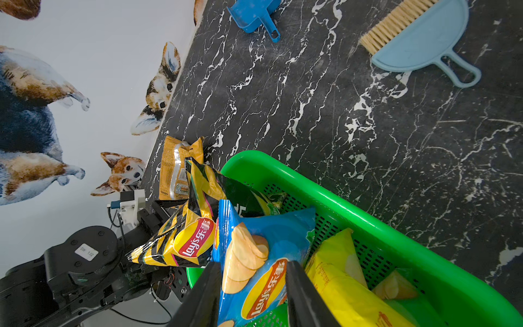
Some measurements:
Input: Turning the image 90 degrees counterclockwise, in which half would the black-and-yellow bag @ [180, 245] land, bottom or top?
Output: Bottom.
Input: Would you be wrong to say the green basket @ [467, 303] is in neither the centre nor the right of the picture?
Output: Yes.
